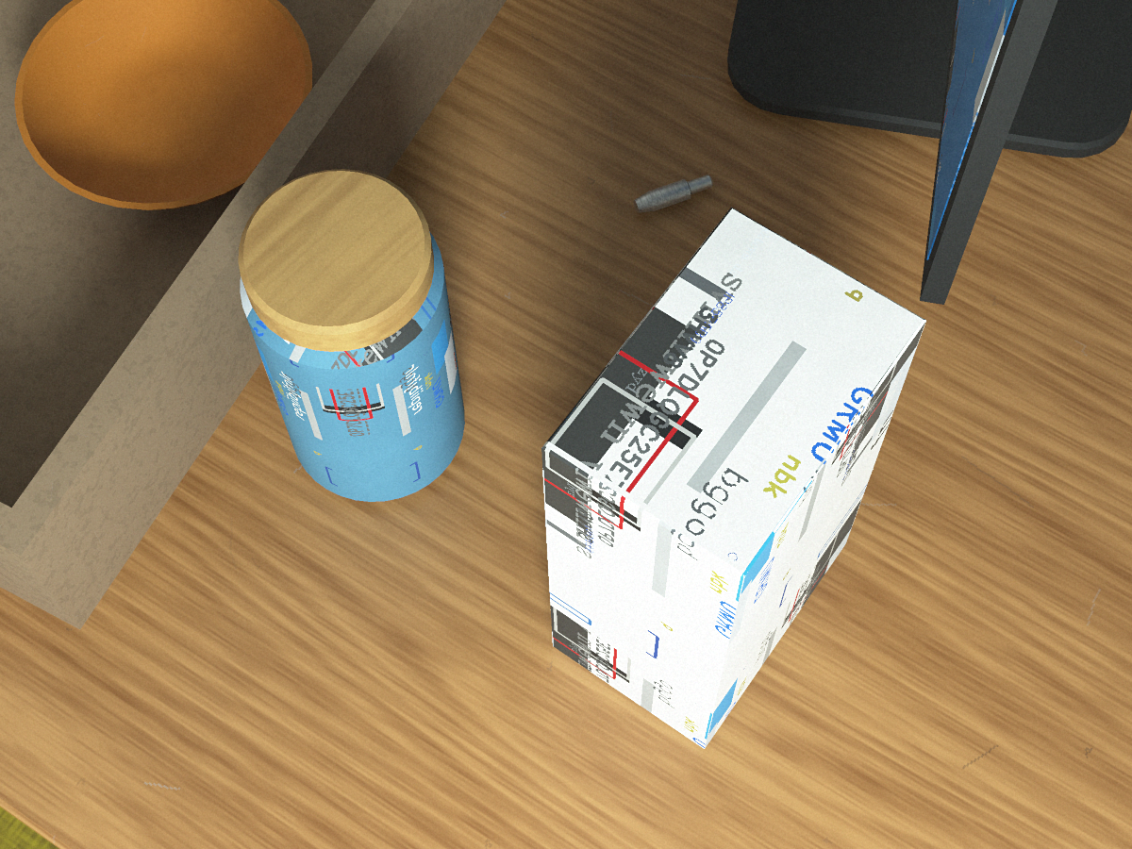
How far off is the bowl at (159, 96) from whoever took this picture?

Approx. 29.1 inches.

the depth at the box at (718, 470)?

Approx. 18.8 inches.

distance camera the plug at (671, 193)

Approx. 28.1 inches.

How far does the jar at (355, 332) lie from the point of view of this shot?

Approx. 21.5 inches.

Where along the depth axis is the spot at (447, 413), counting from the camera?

Approx. 24.9 inches.

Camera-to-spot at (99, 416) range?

Approx. 23.6 inches.

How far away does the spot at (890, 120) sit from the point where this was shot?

Approx. 28.6 inches.

